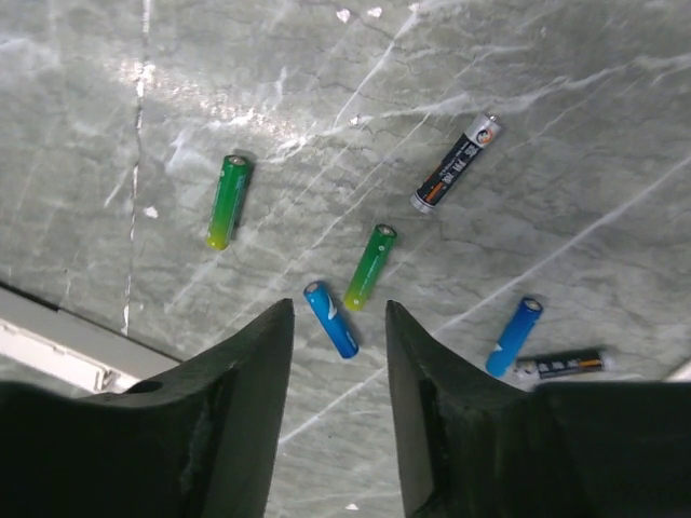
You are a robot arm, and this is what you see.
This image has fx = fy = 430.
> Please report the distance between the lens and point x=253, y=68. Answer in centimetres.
~15.7 centimetres
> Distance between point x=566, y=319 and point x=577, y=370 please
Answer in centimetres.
~2.6 centimetres
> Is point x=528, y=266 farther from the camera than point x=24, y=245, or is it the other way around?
point x=24, y=245
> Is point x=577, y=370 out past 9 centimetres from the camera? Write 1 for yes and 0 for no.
1
